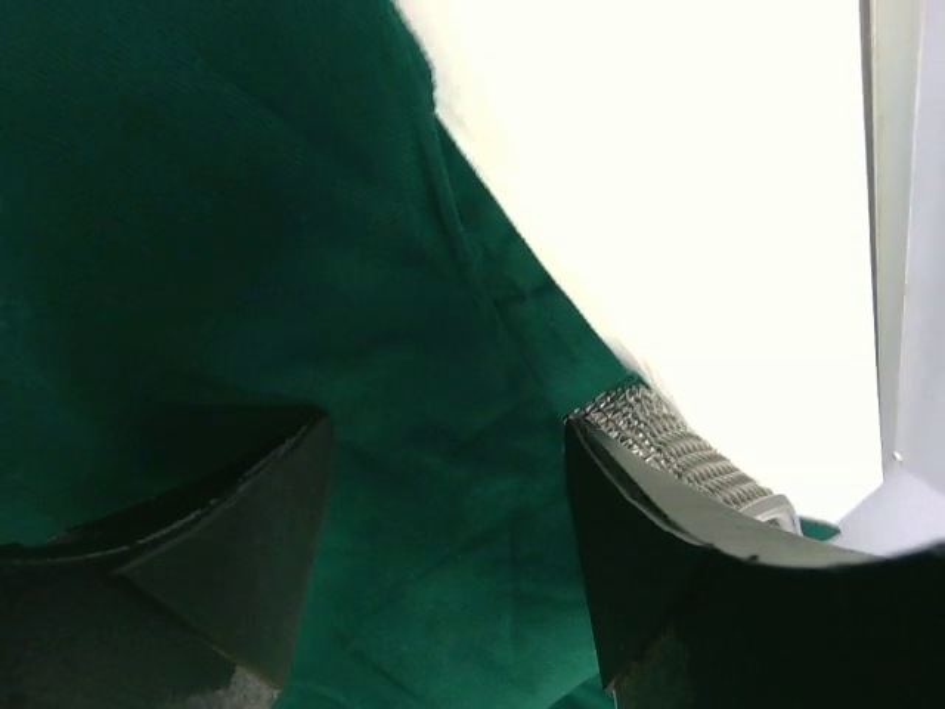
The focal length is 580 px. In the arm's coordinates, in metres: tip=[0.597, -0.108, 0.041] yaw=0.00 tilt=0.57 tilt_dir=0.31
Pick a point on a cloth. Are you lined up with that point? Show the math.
Cloth: pixel (247, 225)
Where the gripper would land: (433, 405)
Error right in the picture ≈ -0.033 m
Error up in the picture ≈ 0.060 m
Picture right, in the arm's axes = (cos(yaw), sin(yaw)) = (cos(0.00), sin(0.00)) = (1.000, 0.000)
Picture up, in the arm's axes = (-sin(yaw), cos(yaw)) = (0.000, 1.000)
Move = error right * picture right + error up * picture up = -0.033 * (1.000, 0.000) + 0.060 * (0.000, 1.000) = (-0.033, 0.060) m
Target = tip + move = (0.597, -0.108) + (-0.033, 0.060) = (0.564, -0.048) m
Distance to move = sqrt((-0.033)^2 + 0.060^2) = 0.068 m
Lined up (within 0.02 m)? 0.068 >= 0.02, so no
